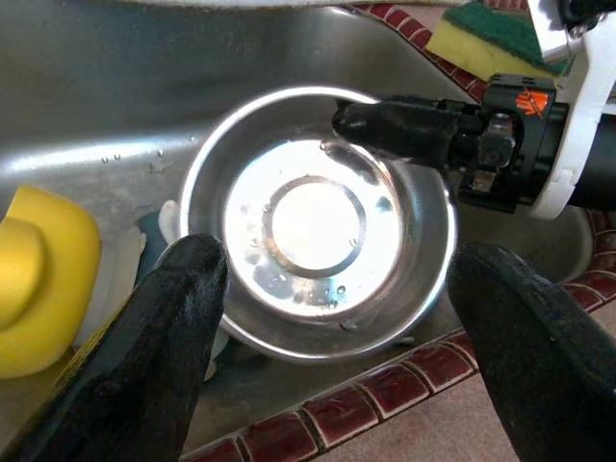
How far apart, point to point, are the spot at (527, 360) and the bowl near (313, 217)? 14.5 cm
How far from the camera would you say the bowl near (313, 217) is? 20.7 cm
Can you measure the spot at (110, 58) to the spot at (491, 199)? 29.2 cm
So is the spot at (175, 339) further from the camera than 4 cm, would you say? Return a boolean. True
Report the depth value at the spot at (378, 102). 20.0 cm
